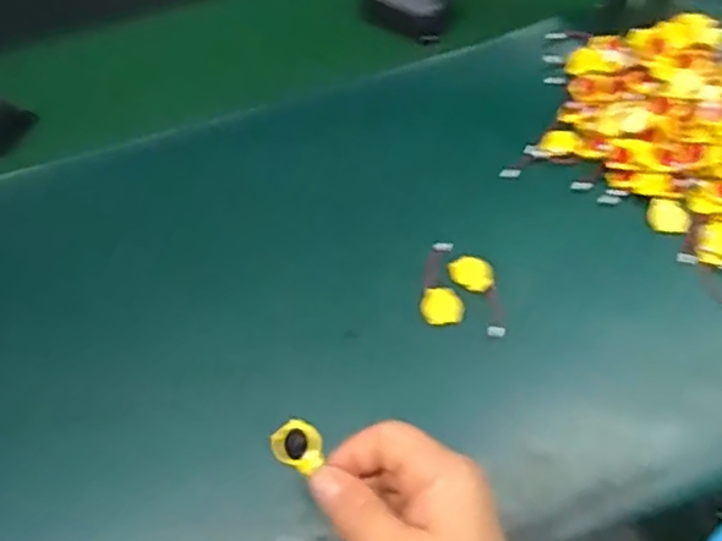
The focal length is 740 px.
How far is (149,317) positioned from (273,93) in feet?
0.704

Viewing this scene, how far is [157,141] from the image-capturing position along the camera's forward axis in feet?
1.698

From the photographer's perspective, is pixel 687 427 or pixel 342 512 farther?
pixel 687 427

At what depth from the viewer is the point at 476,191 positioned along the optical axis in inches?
20.44

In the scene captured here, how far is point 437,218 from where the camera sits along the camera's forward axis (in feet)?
1.671

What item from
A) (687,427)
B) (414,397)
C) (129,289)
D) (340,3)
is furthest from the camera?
(340,3)

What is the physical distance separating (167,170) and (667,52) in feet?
1.228

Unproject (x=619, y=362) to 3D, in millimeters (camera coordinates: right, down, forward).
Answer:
(164, 58, 466)

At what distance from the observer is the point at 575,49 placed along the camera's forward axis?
1.841 feet

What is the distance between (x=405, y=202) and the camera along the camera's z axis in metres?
0.512

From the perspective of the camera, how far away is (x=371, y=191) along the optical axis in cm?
51.4

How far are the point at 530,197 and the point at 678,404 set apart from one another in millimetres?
166

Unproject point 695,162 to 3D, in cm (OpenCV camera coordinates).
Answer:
(23.2, -7.5, 51.1)

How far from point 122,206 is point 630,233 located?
13.88 inches

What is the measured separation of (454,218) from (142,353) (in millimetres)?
248

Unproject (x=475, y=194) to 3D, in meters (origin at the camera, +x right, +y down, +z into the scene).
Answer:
(0.081, -0.054, 0.519)

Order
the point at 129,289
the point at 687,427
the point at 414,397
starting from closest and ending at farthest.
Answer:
1. the point at 687,427
2. the point at 414,397
3. the point at 129,289

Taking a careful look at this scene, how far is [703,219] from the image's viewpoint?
503 mm

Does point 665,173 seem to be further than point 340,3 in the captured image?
No

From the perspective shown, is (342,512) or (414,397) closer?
(342,512)

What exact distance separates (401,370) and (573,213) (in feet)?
0.525

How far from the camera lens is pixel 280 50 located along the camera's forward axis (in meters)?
0.614

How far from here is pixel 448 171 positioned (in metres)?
0.524
